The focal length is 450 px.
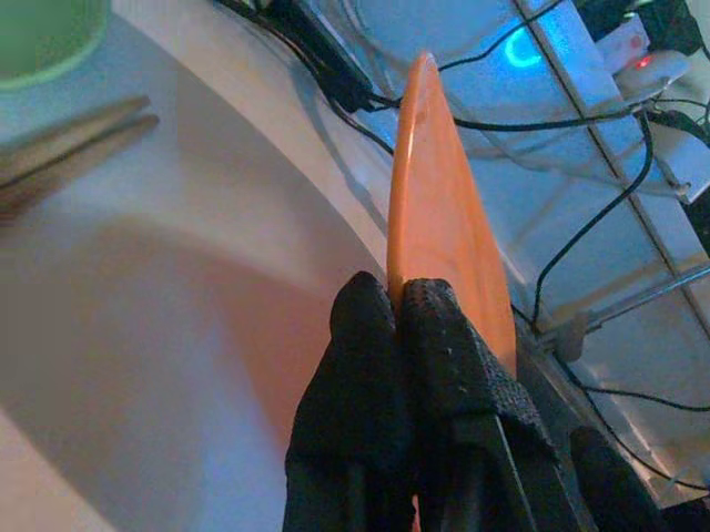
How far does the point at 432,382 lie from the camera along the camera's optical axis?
0.204ft

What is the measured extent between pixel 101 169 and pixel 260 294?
76 millimetres

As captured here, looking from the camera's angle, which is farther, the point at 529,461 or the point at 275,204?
the point at 275,204

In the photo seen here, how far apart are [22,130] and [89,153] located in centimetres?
2.0

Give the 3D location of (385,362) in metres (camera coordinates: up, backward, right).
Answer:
(-0.014, -0.065, 0.004)

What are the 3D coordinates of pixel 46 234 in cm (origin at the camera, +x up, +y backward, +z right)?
(0.9, -12.5, -8.9)

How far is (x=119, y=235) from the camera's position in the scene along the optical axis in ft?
0.480

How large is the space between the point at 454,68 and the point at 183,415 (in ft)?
1.556

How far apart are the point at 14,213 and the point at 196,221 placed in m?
0.068

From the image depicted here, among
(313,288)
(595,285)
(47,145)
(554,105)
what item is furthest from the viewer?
(595,285)

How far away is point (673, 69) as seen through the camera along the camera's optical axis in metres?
0.482

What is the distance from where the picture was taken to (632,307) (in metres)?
0.581

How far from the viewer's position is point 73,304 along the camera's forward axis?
0.121 metres

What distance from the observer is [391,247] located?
0.096 m

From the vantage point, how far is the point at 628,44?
50.5 centimetres

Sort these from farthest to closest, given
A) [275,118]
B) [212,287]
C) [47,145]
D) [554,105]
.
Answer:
1. [554,105]
2. [275,118]
3. [212,287]
4. [47,145]

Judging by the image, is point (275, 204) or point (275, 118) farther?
point (275, 118)

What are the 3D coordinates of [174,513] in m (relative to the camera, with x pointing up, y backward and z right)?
(-0.063, -0.114, -0.047)

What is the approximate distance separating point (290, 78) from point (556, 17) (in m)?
0.283

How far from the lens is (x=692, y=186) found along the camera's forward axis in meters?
0.496

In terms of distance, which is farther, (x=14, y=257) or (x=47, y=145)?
(x=47, y=145)

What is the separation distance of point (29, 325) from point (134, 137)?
0.321ft

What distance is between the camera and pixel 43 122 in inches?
5.66
